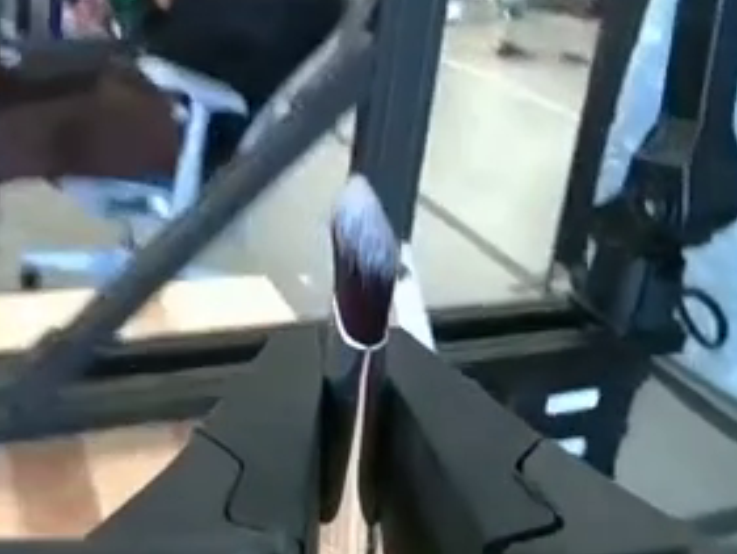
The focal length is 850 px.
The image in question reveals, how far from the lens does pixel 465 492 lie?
0.069 metres

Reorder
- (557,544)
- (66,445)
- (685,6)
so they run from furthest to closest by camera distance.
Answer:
(685,6)
(66,445)
(557,544)

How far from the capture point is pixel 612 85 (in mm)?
2427

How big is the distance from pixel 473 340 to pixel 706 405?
1.821 meters

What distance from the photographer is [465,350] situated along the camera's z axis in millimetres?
610

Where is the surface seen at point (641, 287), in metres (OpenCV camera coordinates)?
(0.197, 0.007, 0.646)

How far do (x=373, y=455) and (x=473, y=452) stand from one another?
0.074 feet

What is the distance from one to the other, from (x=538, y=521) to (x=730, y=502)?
201.1 centimetres

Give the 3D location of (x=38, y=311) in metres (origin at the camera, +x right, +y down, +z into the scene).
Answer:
(-0.241, 0.025, 0.599)

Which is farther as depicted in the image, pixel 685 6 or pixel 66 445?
pixel 685 6

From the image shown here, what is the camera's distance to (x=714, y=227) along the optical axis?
2.040ft

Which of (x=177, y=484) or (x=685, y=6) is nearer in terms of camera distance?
(x=177, y=484)

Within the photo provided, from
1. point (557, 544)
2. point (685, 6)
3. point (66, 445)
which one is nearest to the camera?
point (557, 544)

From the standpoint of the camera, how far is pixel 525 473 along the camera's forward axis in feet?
0.232

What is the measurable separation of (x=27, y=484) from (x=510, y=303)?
38.4 centimetres

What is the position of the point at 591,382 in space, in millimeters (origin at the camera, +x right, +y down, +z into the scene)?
(160, 76, 646)

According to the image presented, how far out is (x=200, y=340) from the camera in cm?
56.4

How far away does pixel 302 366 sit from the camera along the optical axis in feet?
0.305

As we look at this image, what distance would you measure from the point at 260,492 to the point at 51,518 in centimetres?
41.2

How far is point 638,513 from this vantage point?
0.218 ft

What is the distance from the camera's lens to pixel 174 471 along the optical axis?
67 mm

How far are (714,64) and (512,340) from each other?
0.229 m
